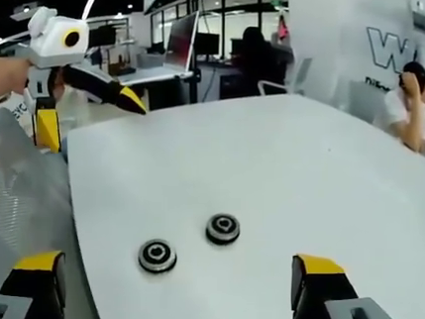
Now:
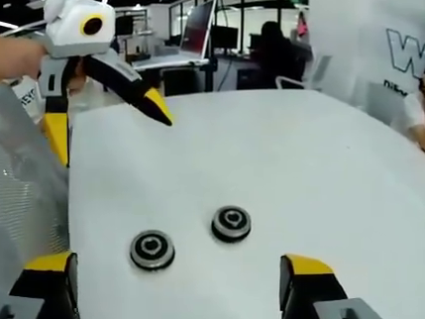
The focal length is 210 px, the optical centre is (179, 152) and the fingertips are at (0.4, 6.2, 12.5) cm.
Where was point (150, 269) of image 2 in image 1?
[156, 272]
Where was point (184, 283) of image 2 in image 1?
[186, 285]
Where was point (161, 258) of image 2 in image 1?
[166, 262]
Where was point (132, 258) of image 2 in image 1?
[140, 263]
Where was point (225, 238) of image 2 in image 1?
[218, 241]
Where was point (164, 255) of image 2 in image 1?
[168, 259]
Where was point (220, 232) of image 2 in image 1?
[213, 236]
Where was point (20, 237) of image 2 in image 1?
[24, 249]
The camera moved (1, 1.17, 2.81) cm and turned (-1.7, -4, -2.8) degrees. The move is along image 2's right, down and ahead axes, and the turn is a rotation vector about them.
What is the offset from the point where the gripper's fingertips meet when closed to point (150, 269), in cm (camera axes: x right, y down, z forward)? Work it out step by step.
Match in image 1: (156, 272)
Lens distortion: large, but it mostly cancels out here
Without the rotation = (156, 272) rotated by (1.7, 4, 2.8) degrees = (165, 262)
Parallax in x = 165 - 150 = 15 px
Pixels from centre = 165 - 179 = -14 px
Depth = (focal length · move right - pixels from centre · move ahead) / parallax = (210 · 1 - (-14) · 2.81) / 15 = (210 - (-39.34)) / 15 = 249.34 / 15 = 16.6 cm
Right of the camera ≈ -2.6 cm
Down from the camera ≈ 10.5 cm
Offset = (right, down, depth) - fingertips = (-2.6, 10.5, 16.6) - (0.4, 6.2, 12.5) = (-3.0, 4.3, 4.1) cm
Between the fingers? no
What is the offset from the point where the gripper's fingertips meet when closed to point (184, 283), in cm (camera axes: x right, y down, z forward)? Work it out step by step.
Match in image 1: (186, 285)
Lens distortion: too large to triangulate
Estimated depth ≈ 16.6 cm
Right of the camera ≈ 0.5 cm
Down from the camera ≈ 12.1 cm
Offset = (right, down, depth) - fingertips = (0.5, 12.1, 16.6) - (0.4, 6.2, 12.5) = (0.1, 5.9, 4.1) cm
Between the fingers? no
